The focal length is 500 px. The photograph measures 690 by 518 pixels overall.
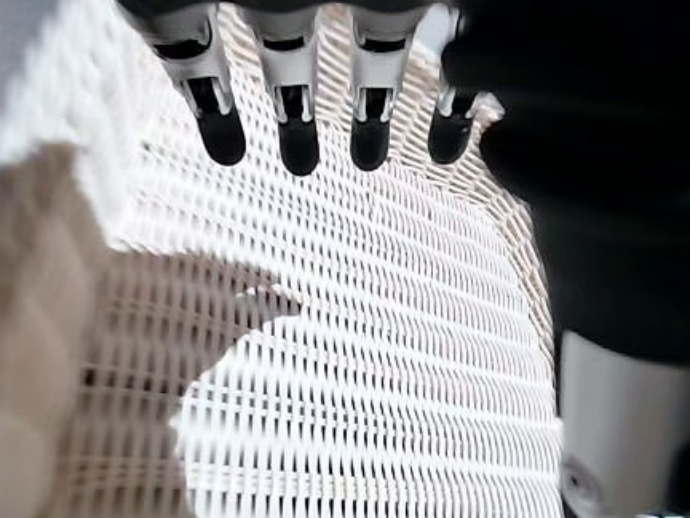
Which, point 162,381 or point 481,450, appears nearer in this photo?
point 162,381

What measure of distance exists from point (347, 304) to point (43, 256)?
0.14 metres

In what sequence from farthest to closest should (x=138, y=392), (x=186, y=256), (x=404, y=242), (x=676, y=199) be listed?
(x=404, y=242) > (x=186, y=256) > (x=138, y=392) > (x=676, y=199)

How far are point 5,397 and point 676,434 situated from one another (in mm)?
127

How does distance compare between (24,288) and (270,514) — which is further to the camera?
(270,514)

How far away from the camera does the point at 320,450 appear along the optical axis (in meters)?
0.19

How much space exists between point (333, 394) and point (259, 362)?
36mm

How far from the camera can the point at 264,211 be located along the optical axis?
239mm

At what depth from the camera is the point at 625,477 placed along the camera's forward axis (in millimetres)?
72

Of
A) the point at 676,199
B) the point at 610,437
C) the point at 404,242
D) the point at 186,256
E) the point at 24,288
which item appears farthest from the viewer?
the point at 404,242

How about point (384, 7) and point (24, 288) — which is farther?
point (24, 288)

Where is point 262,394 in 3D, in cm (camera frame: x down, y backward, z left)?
(5.2, -18.7, 3.2)

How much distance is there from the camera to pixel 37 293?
124 mm

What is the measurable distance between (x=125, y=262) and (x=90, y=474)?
0.250ft

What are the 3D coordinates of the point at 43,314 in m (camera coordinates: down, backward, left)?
(0.015, -0.128, 0.080)

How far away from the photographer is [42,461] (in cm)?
12.6

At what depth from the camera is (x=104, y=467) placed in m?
0.14

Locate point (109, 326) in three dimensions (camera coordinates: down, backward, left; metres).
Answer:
(0.023, -0.165, 0.081)

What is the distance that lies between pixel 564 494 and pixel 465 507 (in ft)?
0.50

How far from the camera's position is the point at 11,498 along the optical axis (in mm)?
108

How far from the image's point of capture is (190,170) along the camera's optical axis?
0.743 feet

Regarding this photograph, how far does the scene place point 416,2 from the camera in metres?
0.08

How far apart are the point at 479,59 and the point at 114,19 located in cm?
17.1
